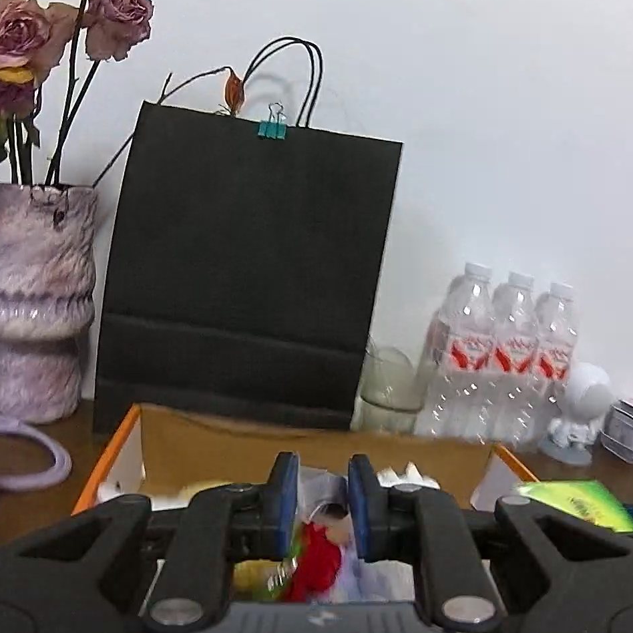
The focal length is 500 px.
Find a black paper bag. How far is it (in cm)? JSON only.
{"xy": [244, 276], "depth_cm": 44.9}
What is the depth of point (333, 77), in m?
0.508
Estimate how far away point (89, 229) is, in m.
0.445
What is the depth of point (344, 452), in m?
0.419
